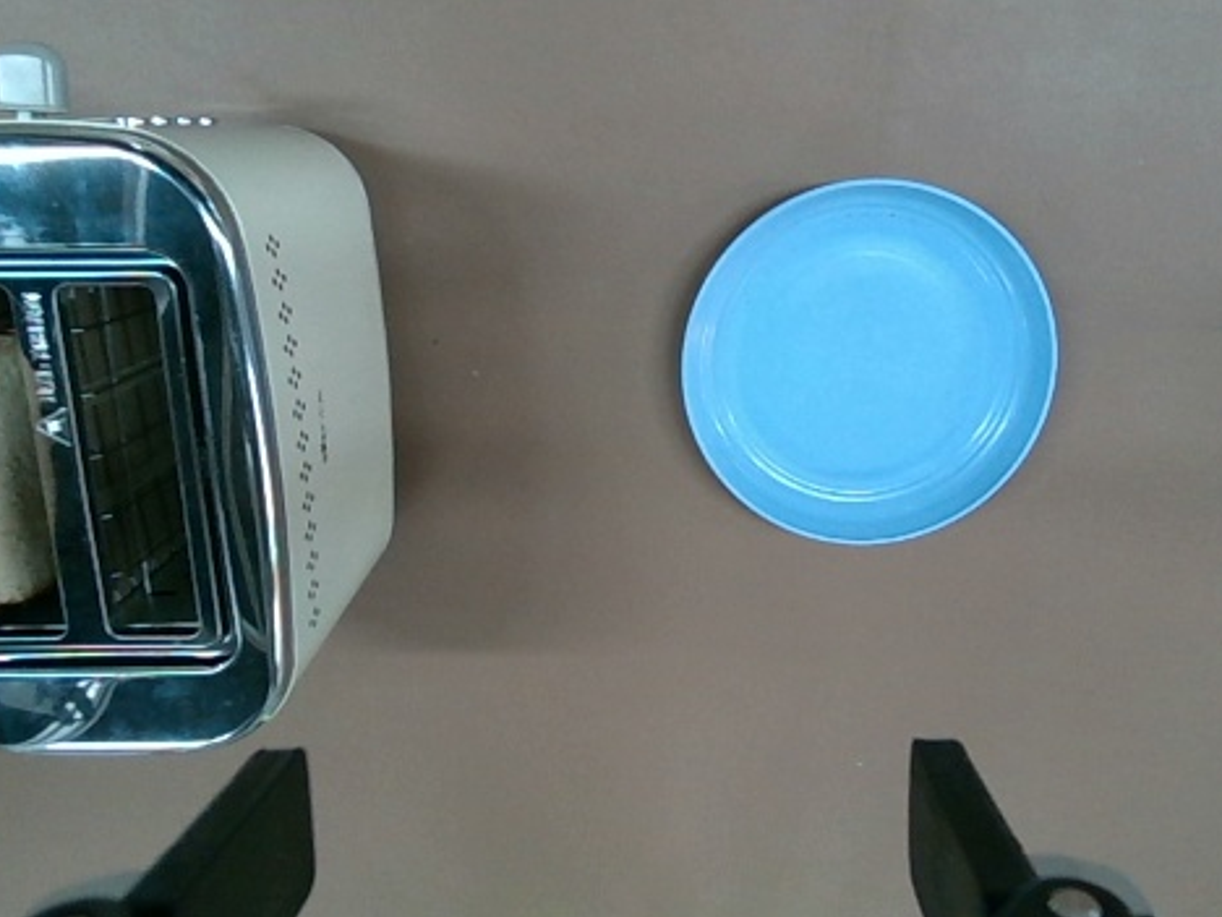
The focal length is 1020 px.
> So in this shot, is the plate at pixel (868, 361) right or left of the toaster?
right
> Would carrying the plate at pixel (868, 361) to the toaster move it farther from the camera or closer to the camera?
closer
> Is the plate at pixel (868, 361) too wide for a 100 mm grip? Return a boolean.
true
